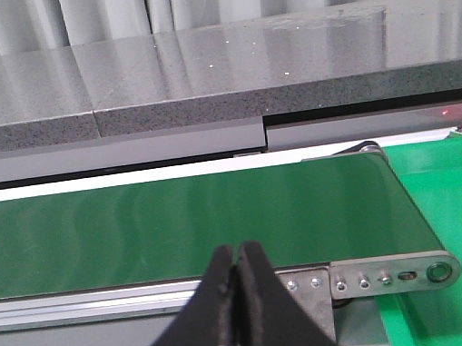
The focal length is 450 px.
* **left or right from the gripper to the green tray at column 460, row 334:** right
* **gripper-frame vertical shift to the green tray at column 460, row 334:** 0.151 m down
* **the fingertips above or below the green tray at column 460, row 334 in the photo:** above
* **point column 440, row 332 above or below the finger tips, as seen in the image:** below
